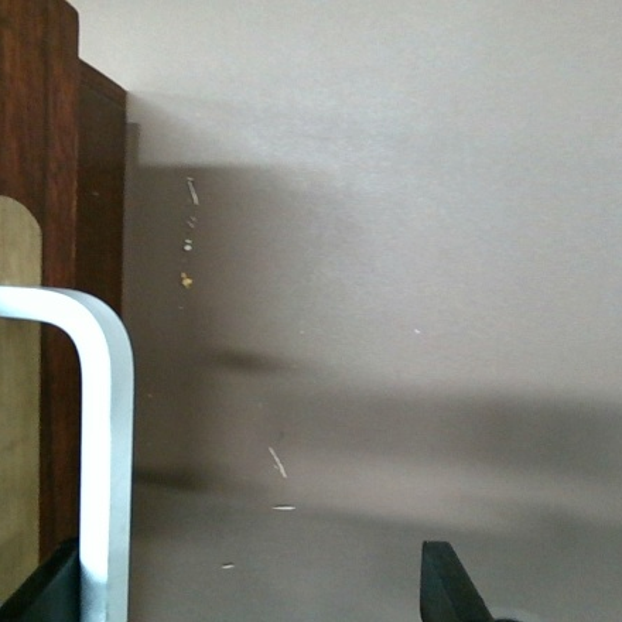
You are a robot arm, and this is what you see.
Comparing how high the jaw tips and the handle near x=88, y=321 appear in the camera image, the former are lower.
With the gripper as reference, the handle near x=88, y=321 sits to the left.
